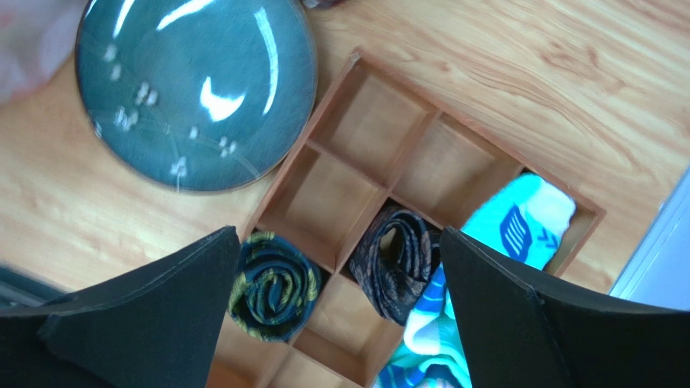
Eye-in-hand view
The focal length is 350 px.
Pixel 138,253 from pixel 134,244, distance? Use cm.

1.0

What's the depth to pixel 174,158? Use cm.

32.3

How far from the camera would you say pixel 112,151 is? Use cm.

31.2

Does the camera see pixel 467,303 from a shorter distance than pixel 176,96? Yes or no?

Yes

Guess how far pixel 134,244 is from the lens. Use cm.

35.2

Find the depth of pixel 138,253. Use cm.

35.4

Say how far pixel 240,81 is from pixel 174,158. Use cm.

9.5

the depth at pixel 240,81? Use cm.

32.1

